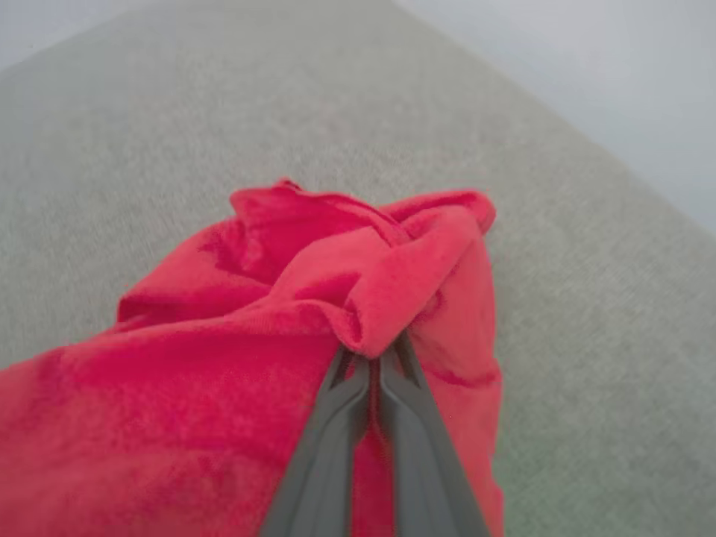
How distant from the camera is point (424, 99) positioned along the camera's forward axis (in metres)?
0.286

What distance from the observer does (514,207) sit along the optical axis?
230mm

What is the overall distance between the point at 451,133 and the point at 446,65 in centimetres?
8.9

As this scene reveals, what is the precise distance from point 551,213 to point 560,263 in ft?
0.115

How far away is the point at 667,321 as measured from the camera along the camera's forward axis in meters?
0.193

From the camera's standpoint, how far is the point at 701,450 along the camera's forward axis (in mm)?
163

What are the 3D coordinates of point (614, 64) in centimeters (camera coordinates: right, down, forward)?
(21.7, -17.3, 29.9)

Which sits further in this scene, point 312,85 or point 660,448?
point 312,85

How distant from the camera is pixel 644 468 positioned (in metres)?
0.159

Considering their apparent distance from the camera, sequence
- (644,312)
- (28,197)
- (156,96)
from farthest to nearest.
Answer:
(156,96) → (28,197) → (644,312)

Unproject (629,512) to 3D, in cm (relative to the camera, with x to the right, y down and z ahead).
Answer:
(11.6, 10.4, 15.0)

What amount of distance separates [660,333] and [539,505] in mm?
115

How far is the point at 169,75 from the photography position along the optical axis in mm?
307

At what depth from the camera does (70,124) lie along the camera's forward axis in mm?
281

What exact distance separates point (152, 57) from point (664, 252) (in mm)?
415

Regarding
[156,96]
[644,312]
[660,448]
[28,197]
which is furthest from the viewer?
[156,96]

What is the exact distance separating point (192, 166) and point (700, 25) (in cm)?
36.5

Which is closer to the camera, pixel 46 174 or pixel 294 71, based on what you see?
pixel 46 174

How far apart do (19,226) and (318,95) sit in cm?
22.5

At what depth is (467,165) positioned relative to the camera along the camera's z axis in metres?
0.248

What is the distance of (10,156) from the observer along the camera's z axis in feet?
0.888

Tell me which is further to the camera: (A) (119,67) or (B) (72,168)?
(A) (119,67)

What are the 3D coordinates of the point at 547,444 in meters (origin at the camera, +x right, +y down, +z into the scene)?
(0.085, 0.079, 0.163)
